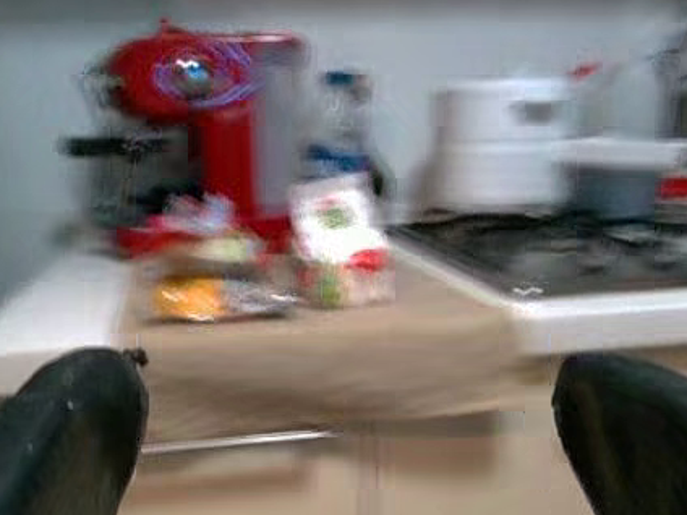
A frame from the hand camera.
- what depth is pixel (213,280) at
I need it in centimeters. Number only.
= 55
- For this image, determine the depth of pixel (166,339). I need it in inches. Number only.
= 19
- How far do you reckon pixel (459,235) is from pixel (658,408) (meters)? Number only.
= 0.80
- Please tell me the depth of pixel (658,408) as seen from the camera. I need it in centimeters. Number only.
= 8
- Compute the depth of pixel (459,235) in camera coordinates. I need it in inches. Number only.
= 34
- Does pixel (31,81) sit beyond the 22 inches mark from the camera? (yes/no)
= Yes.
